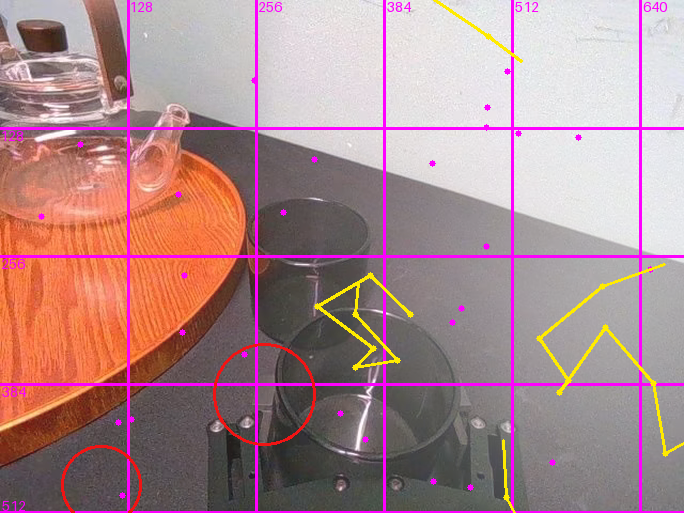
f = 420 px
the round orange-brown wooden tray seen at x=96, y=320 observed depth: 9.2in.
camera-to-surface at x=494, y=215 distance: 14.5in.
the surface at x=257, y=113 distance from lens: 18.9in.
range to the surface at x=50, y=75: 10.7in.
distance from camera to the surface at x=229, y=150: 17.3in.
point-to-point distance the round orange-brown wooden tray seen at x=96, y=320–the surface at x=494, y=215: 12.2in.
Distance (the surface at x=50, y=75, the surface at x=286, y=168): 7.8in.
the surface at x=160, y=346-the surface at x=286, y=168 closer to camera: The surface at x=160, y=346.
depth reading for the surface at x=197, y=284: 10.3in.
